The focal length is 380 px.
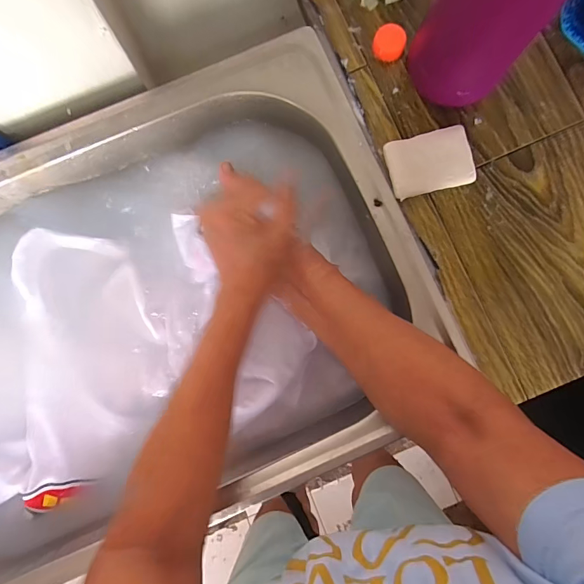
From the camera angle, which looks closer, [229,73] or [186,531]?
[186,531]

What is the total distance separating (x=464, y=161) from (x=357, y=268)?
5.71 inches

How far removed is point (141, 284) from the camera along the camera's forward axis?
409mm

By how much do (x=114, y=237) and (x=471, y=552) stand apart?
413 millimetres

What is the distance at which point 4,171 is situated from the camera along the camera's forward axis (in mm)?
371

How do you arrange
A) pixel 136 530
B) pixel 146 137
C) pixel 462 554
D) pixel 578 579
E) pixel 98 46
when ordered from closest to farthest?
pixel 578 579, pixel 462 554, pixel 136 530, pixel 98 46, pixel 146 137

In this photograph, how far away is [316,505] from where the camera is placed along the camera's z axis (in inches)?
44.19

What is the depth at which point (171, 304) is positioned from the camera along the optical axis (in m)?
0.41

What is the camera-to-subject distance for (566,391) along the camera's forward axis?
0.77m

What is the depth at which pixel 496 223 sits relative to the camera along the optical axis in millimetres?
366

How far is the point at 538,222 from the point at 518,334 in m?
0.11

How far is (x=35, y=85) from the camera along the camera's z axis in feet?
1.17

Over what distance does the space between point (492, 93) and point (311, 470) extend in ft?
1.32

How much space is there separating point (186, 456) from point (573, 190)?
42.5 cm

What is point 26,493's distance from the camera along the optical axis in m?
0.37

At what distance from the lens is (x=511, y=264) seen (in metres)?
0.36

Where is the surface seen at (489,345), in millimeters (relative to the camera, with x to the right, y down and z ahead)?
(186, 50, 357)

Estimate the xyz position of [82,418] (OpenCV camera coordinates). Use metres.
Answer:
(-0.219, 0.133, 0.397)

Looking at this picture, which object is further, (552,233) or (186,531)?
(552,233)

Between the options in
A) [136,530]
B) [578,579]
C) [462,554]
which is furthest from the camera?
[136,530]

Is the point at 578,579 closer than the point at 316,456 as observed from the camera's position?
Yes

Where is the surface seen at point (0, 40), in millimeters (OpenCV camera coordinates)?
(-236, -204, 308)

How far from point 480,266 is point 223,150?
0.29 m
